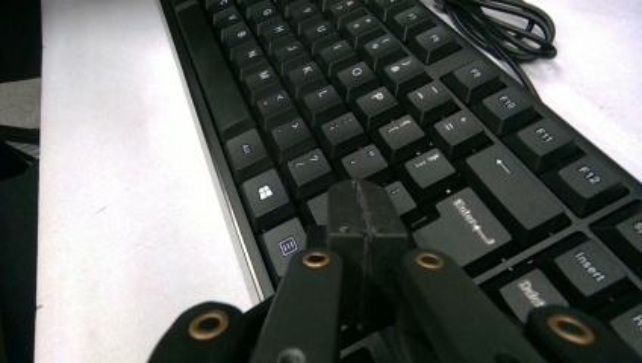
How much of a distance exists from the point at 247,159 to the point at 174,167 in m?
0.05

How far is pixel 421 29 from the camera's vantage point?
0.16 metres

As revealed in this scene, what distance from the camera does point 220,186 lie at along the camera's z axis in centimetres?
15.4

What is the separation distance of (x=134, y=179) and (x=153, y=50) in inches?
4.04

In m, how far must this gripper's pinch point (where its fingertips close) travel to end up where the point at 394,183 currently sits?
0.02

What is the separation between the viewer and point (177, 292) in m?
0.13

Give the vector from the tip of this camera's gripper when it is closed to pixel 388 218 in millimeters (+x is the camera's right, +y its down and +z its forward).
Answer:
(7, 2, -37)

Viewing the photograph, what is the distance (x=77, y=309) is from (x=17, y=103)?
1.57 meters

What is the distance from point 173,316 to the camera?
0.13m

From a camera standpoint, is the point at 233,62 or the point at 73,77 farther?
the point at 73,77

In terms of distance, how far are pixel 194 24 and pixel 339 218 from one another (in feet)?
0.57

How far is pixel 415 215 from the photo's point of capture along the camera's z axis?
0.11m

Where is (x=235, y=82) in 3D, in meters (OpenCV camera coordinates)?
(-0.042, -0.049, 0.163)

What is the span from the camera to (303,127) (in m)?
0.14

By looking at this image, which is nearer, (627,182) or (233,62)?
(627,182)

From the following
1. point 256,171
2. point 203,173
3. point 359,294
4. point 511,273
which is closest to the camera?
point 359,294

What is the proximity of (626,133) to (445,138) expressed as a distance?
8.0 centimetres

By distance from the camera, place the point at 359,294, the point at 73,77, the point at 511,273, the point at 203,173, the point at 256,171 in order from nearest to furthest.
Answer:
the point at 359,294 < the point at 511,273 < the point at 256,171 < the point at 203,173 < the point at 73,77

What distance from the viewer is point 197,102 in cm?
16.5

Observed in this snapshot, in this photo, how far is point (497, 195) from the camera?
109 millimetres

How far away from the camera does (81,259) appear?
0.15 m

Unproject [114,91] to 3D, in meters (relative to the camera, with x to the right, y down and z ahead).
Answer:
(-0.128, -0.056, 0.203)

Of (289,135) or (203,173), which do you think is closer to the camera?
(289,135)

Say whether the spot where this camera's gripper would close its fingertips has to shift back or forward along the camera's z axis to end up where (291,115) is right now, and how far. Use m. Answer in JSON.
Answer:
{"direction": "forward", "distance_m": 0.033}

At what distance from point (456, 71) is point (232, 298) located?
129mm

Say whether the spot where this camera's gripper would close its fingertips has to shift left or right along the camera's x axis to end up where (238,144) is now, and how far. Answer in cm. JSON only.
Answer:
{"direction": "left", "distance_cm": 4.4}

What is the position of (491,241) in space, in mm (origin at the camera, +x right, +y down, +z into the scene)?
(53, 19, 102)
